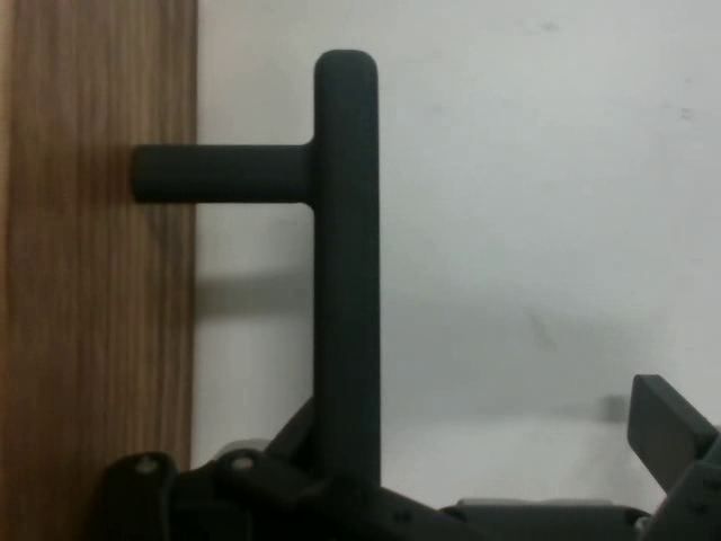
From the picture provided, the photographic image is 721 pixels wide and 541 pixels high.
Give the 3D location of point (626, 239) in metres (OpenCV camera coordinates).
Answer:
(0.082, -0.009, 0.212)

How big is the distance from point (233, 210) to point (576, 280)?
10.9cm

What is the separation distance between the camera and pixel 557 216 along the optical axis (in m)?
0.213

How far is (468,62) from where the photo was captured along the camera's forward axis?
21.8cm

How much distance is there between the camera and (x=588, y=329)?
21.0cm

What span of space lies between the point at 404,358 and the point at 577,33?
0.381 ft

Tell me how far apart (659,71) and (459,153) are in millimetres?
67

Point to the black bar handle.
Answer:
(344, 283)

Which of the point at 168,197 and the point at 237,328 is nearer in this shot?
the point at 168,197

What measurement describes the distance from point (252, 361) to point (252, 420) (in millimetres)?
18

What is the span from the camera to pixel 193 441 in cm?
21.0

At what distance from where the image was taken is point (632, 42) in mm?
215

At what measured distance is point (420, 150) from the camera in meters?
0.216

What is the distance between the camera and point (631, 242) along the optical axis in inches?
8.33

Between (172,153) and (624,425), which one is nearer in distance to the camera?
(172,153)

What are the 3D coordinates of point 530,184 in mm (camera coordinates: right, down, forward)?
(53, -27, 214)

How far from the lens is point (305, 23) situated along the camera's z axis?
8.68 inches
